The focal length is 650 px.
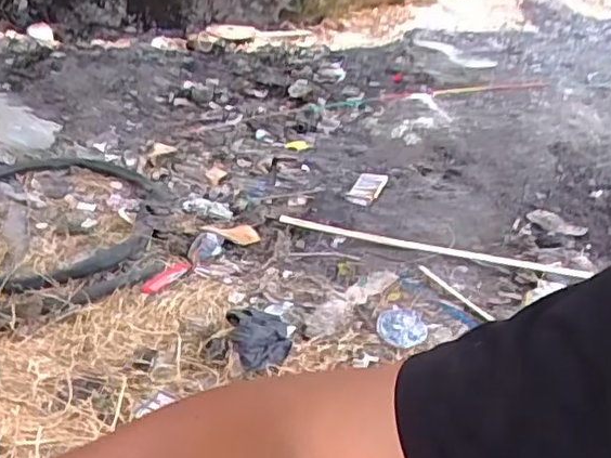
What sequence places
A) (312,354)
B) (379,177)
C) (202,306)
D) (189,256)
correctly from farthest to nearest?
1. (379,177)
2. (189,256)
3. (202,306)
4. (312,354)

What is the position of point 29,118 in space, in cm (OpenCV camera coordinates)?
(-84.3, -33.9, 193.2)

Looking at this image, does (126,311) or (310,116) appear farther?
(310,116)

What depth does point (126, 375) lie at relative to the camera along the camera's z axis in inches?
38.88

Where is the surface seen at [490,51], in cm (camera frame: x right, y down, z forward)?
(69.0, -66.8, 253.8)

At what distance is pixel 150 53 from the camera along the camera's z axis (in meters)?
2.641

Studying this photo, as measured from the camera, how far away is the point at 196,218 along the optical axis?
1513mm

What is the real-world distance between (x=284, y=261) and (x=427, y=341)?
349 millimetres

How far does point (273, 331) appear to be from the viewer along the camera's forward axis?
1.070 metres

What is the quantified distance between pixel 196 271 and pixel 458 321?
0.521m

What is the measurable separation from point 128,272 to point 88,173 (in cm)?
49.1

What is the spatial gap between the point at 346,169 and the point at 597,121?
886 mm

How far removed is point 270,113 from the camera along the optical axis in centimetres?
213.8

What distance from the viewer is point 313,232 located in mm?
1457

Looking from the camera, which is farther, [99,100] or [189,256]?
[99,100]

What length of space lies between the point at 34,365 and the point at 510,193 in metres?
1.227

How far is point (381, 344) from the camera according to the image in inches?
45.33

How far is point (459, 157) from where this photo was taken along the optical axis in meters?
1.852

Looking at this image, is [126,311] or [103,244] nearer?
[126,311]

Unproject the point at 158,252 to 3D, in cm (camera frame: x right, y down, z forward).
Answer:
(-31.0, 5.0, 135.6)

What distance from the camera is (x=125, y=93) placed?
223.7 cm

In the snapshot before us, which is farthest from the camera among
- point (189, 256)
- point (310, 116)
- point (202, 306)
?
point (310, 116)

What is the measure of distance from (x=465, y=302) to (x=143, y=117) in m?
1.267
